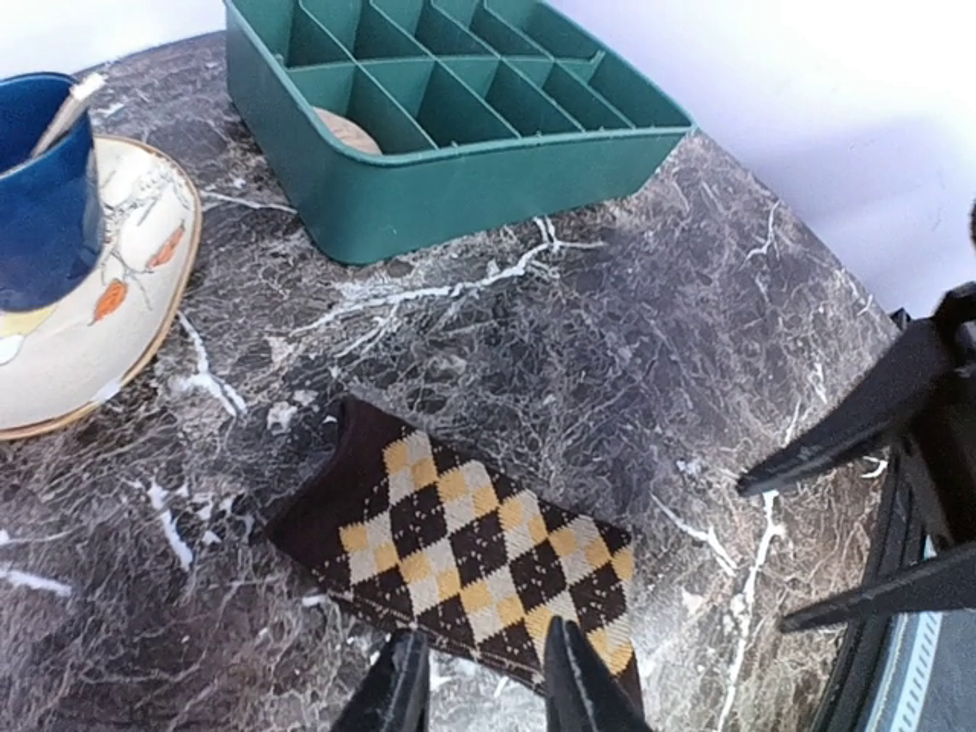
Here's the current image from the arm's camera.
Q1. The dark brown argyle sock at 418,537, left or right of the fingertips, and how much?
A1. left: 26 millimetres

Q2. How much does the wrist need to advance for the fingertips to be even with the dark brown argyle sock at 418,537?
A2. 97 millimetres

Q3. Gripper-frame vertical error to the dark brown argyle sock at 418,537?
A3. down: 60 millimetres

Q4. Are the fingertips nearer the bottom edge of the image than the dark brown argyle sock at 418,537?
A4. yes

